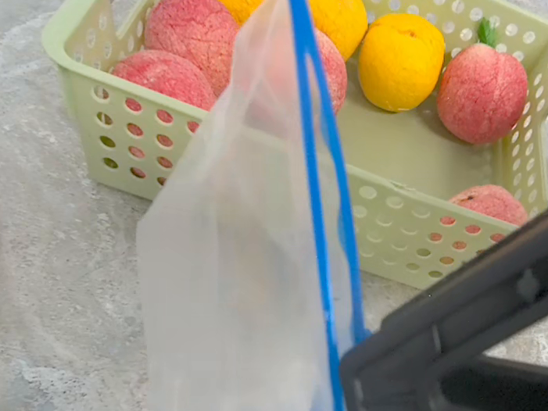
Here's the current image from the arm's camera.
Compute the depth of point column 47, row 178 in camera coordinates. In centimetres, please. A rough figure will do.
It's about 32 cm away.
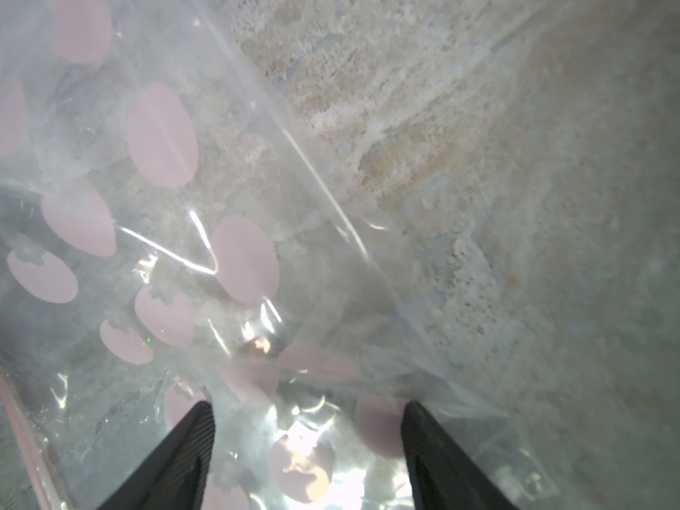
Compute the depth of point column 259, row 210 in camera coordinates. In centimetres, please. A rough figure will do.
It's about 11 cm away.
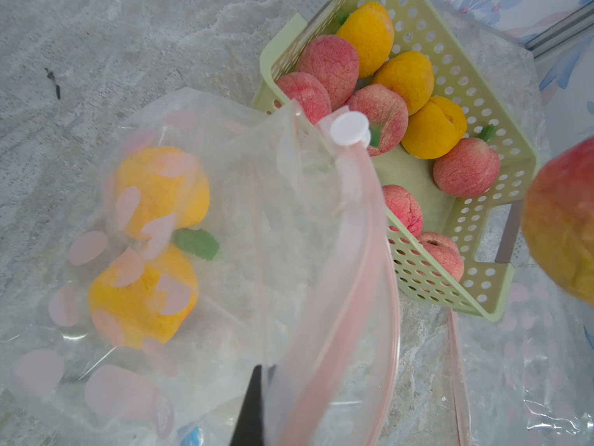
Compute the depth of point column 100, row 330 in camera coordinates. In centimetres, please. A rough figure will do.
It's about 17 cm away.
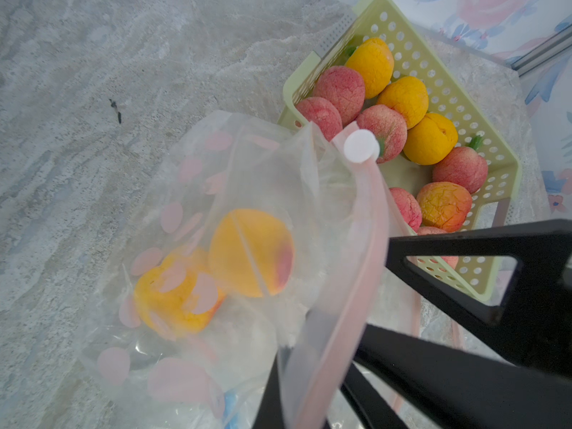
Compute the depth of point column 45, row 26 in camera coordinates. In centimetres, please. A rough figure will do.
It's about 23 cm away.
